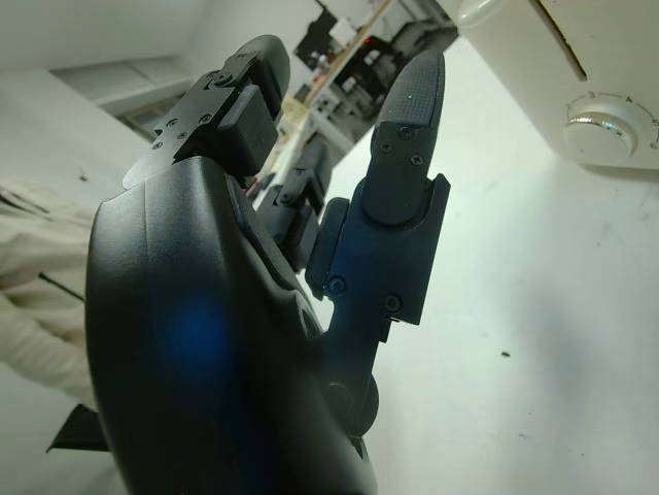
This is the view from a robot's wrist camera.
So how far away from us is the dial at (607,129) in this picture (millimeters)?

132 millimetres.

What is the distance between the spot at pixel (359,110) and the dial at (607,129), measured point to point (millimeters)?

3282 millimetres.

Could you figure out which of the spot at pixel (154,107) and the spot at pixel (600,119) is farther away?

The spot at pixel (154,107).

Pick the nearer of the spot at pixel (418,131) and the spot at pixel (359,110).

The spot at pixel (418,131).

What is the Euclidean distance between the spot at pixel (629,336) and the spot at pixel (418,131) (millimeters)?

137 millimetres.

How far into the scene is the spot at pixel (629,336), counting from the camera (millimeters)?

129 millimetres.

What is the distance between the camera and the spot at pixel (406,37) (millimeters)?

3242 millimetres.

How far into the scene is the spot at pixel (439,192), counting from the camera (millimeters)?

80 millimetres.

